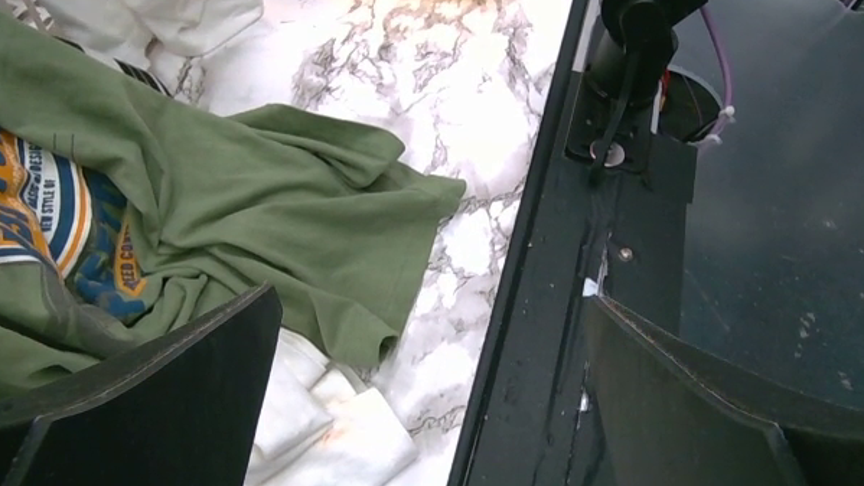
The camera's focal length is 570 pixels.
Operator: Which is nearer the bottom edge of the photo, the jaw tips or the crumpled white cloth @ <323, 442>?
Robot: The crumpled white cloth @ <323, 442> is nearer the bottom of the photo than the jaw tips.
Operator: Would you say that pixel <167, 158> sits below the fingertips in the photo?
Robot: No.
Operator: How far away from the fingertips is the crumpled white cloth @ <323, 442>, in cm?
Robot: It's 21.6 cm.
